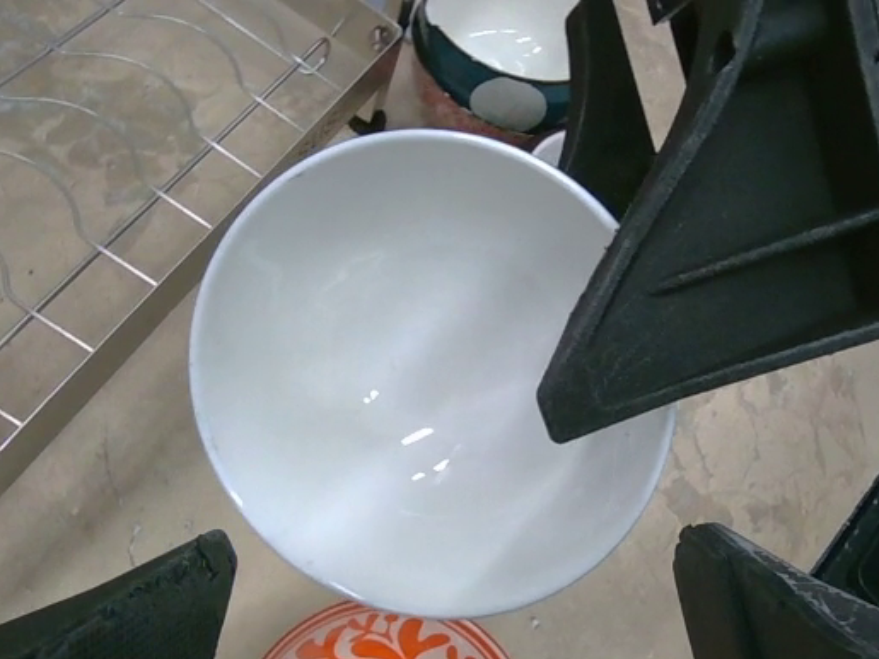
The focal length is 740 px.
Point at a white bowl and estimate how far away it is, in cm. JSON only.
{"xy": [401, 265], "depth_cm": 19.0}
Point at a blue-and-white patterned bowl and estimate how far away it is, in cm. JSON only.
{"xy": [492, 50], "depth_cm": 38.4}
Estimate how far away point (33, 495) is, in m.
0.297
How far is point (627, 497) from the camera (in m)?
0.175
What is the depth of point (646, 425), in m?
0.176
